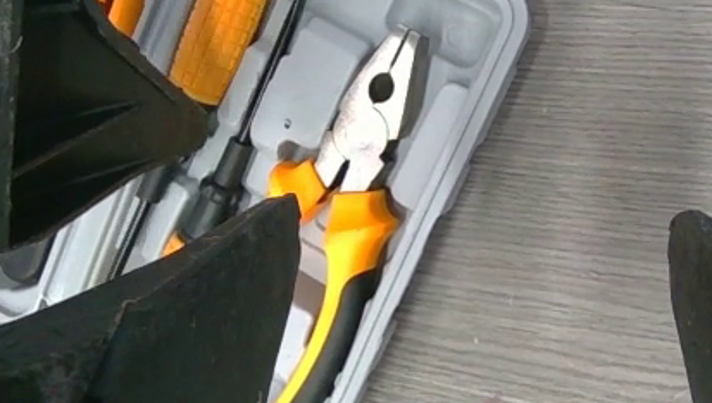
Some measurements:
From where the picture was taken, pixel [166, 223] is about 29.1 cm away.
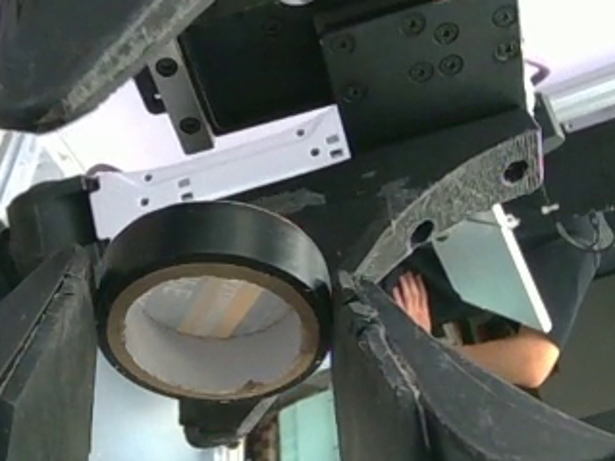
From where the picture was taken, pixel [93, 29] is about 12.5 cm away.
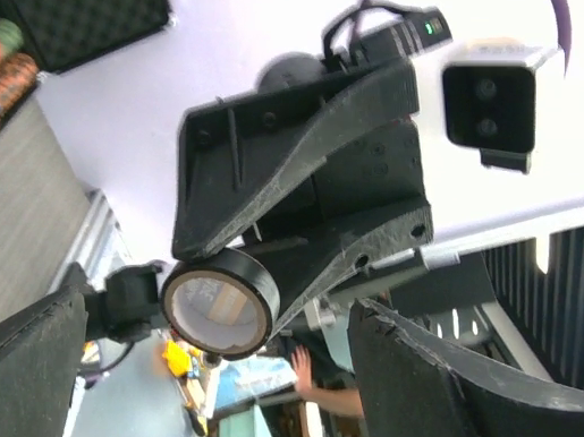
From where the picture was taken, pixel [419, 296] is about 118.6 cm away.
